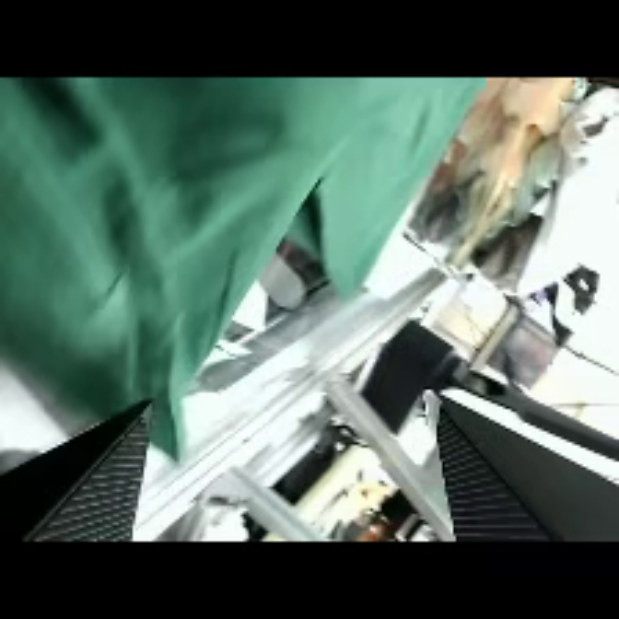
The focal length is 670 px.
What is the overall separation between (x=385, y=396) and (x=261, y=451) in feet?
0.736

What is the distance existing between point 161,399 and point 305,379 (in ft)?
1.397

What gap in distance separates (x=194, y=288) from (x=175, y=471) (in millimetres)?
313

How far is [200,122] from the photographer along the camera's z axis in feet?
0.650

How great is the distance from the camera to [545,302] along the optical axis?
276.2cm

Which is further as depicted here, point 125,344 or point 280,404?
point 280,404

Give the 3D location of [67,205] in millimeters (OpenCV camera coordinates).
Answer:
(-61, -32, 184)

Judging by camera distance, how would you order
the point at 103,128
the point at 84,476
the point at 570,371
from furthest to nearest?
the point at 570,371 → the point at 103,128 → the point at 84,476

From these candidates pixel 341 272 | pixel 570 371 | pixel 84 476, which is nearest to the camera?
pixel 84 476

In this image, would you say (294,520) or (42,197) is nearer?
(42,197)

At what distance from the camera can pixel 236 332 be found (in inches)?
18.77

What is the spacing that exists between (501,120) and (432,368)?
0.314m

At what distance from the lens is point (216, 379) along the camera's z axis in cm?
48.6

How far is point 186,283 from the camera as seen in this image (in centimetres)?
22.7

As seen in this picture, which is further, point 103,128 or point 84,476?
point 103,128

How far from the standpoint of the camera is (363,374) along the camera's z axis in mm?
814

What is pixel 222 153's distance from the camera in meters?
0.204

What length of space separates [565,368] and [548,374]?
83 millimetres

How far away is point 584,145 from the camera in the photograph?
0.757 m

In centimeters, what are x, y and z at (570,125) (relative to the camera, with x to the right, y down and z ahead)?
(32.3, -22.3, 75.9)

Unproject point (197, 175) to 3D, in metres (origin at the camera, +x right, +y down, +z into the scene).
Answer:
(-0.028, -0.044, 0.202)

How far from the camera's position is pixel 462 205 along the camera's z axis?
906 millimetres

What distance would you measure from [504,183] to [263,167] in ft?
2.364
